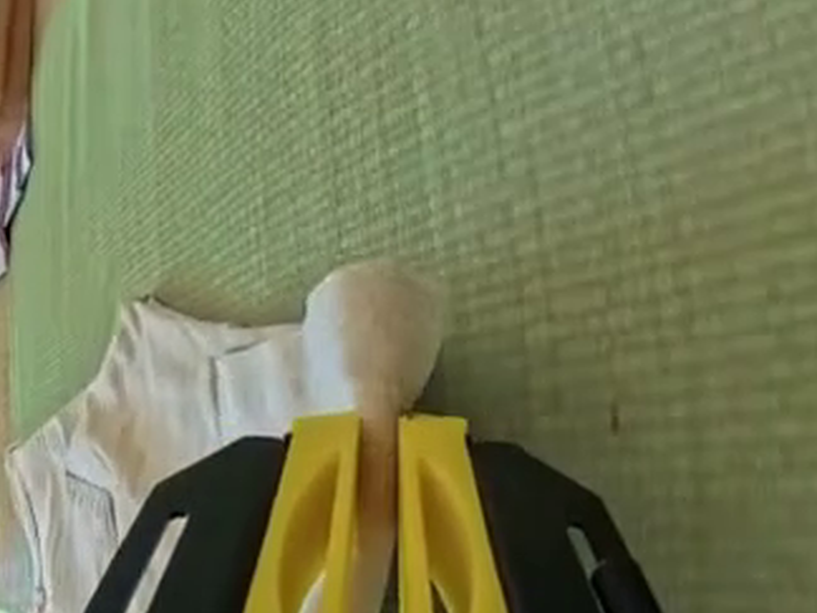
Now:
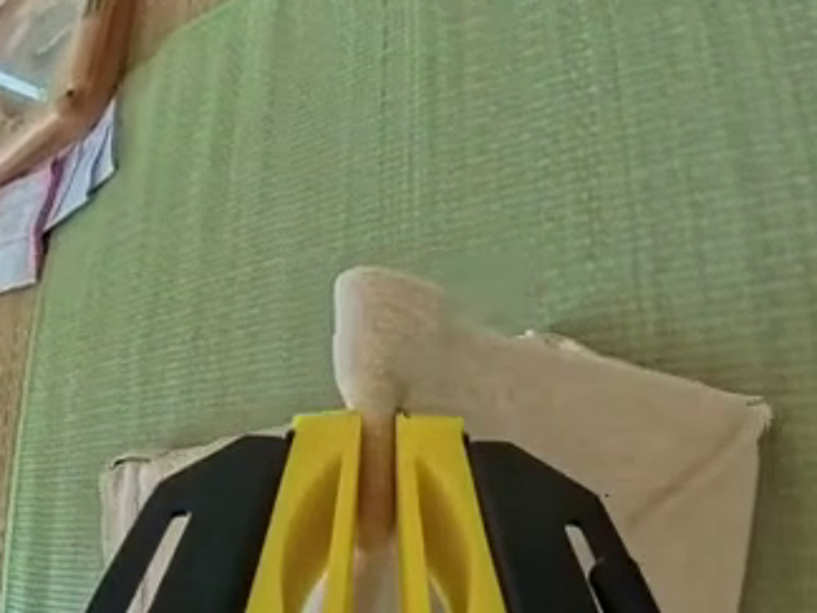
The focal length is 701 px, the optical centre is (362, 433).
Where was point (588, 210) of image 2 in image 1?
[232, 115]
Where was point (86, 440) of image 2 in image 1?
[41, 394]
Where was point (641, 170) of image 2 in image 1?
[260, 59]
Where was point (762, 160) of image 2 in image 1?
[335, 6]
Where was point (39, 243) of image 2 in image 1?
[3, 236]
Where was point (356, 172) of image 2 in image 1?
[132, 126]
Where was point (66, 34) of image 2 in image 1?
out of view
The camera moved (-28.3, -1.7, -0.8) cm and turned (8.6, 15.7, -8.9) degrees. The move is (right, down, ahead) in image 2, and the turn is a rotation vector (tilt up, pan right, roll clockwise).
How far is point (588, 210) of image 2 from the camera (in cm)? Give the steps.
In image 1: (232, 115)
Lens distortion: too large to triangulate
Depth ≈ 37.9 cm
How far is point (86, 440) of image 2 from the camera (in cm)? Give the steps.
In image 1: (41, 394)
Lens distortion: too large to triangulate
Depth ≈ 61.8 cm
